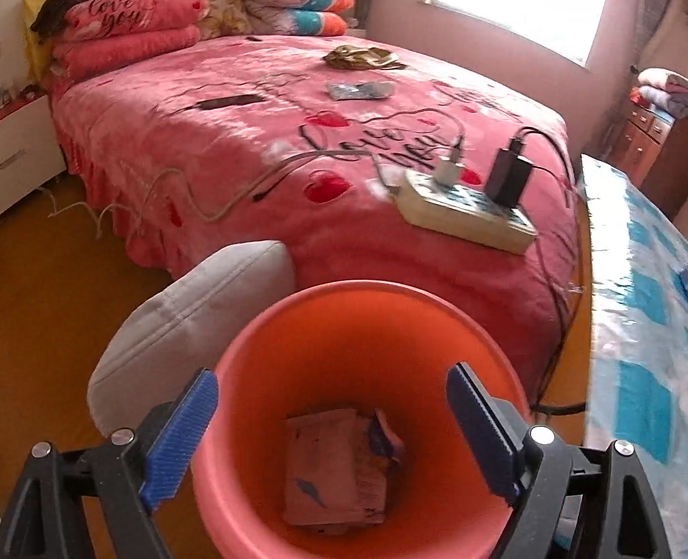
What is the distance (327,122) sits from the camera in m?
0.524

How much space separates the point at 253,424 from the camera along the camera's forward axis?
19.7 cm

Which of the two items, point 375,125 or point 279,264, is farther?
point 375,125

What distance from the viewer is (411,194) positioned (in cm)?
31.5

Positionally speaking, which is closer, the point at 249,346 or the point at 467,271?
the point at 249,346

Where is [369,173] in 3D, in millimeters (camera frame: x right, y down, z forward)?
(32, -133, 388)

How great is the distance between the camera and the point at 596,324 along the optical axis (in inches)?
6.53

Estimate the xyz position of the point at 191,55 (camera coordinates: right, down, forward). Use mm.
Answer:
(-585, -883, 933)

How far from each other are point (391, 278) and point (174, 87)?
0.735m

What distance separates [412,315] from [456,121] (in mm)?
585

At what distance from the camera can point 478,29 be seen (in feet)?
6.161

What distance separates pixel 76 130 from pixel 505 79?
9.194 ft

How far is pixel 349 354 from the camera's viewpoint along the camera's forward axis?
247mm

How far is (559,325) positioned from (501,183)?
0.178 metres

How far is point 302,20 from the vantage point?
1.368 metres

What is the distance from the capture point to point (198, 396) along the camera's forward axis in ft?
0.304

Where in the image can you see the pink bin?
(447, 555)

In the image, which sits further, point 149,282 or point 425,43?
point 425,43
